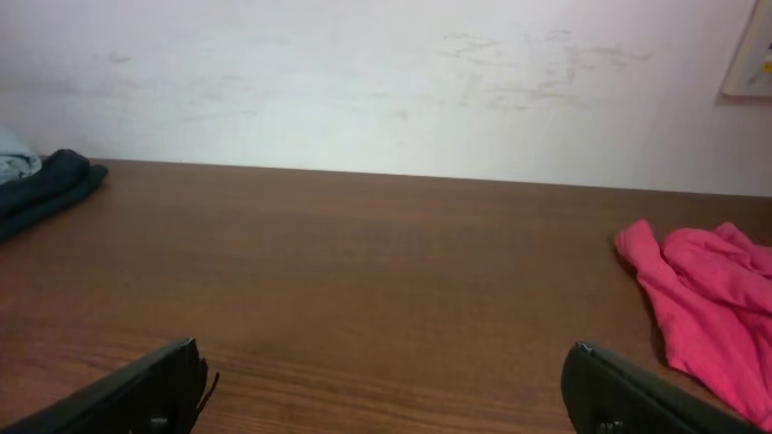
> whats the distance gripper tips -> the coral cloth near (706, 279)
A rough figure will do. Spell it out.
Forty centimetres
